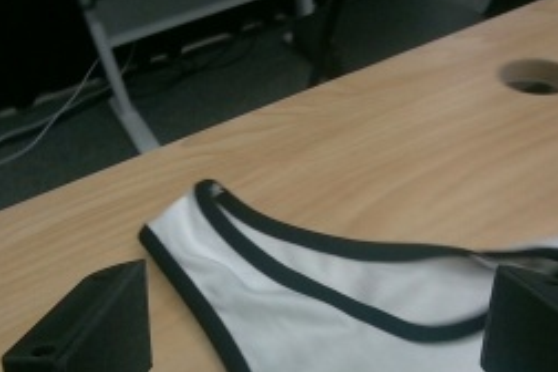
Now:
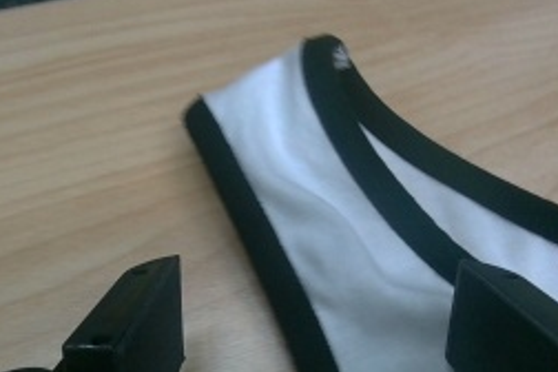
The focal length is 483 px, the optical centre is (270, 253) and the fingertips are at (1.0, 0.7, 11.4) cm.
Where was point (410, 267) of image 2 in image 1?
[265, 283]
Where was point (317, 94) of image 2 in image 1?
[205, 210]
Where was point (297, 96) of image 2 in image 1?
[196, 213]
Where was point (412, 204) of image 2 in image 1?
[264, 253]
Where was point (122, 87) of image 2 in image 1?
[102, 228]
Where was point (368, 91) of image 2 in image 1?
[238, 202]
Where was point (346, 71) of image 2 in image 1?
[220, 196]
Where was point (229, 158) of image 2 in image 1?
[163, 251]
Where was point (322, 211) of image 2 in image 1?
[215, 266]
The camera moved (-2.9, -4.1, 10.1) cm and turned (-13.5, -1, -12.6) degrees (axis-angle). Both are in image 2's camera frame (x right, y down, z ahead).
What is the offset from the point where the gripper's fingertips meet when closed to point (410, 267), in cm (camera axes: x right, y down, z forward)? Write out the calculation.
In image 1: (265, 283)
Lens distortion: small
Corrected for the turn = (265, 283) rotated by (13.5, 1, 12.6) degrees = (280, 168)
Disparity in x = 280 − 410 = -130 px
Pixels from centre = 280 − 270 = 10 px
Depth = (focal length × move right − pixels from centre × move ahead) ÷ disparity = (483 × (-2.9) − 10 × 10.1) ÷ (-130) = (-1400.7 − 101) ÷ (-130) = -1501.7 ÷ (-130) = 11.6 cm
Right of the camera = (x − centre x) × depth ÷ focal length = (410 − 270) × 11.6 ÷ 483 = 3.4 cm
Down from the camera = (y − centre y) × depth ÷ focal length = (267 − 253) × 11.6 ÷ 483 = 0.3 cm
From the fingertips = (right, down, depth) − fingertips = (3.4, 0.3, 11.6) − (1.0, 0.7, 11.4) = (2.4, -0.4, 0.2) cm
Between the fingers? maybe
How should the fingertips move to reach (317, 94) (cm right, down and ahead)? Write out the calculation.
In image 1: (205, 210)
Lens distortion: small
Corrected for the turn = (205, 210) rotated by (13.5, 1, 12.6) degrees = (235, 78)
Disparity in x = 235 − 317 = -82 px
Pixels from centre = 235 − 270 = -35 px
Depth = (focal length × move right − pixels from centre × move ahead) ÷ disparity = (483 × (-2.9) − (-35) × 10.1) ÷ (-82) = (-1400.7 − (-353.5)) ÷ (-82) = -1047.2 ÷ (-82) = 12.8 cm
Right of the camera = (x − centre x) × depth ÷ focal length = (317 − 270) × 12.8 ÷ 483 = 1.2 cm
Down from the camera = (y − centre y) × depth ÷ focal length = (94 − 253) × 12.8 ÷ 483 = -4.2 cm
From the fingertips = (right, down, depth) − fingertips = (1.2, -4.2, 12.8) − (1.0, 0.7, 11.4) = (0.2, -4.9, 1.4) cm
Between the fingers? no
